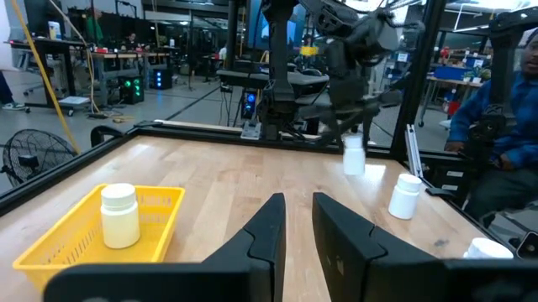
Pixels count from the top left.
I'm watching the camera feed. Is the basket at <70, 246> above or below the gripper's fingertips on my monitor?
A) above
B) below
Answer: B) below
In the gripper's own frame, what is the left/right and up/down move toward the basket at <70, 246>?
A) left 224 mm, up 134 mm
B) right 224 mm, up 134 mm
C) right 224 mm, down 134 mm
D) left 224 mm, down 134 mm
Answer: D) left 224 mm, down 134 mm
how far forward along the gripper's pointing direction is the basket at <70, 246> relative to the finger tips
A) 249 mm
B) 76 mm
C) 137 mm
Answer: C) 137 mm
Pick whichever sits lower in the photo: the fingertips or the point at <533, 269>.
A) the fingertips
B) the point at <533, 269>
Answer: B) the point at <533, 269>
